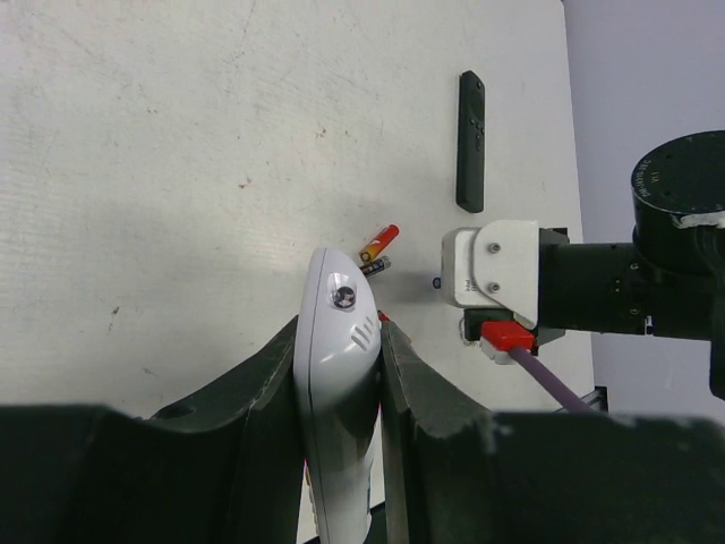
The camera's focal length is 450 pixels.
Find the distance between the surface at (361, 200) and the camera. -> 33.6 centimetres
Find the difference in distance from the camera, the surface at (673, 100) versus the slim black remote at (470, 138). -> 26.5 centimetres
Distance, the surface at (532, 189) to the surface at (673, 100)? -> 34.1 centimetres
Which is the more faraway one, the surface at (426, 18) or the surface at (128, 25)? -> the surface at (426, 18)
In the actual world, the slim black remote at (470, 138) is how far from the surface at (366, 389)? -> 40.1 centimetres
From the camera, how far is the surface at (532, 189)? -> 60.8 centimetres
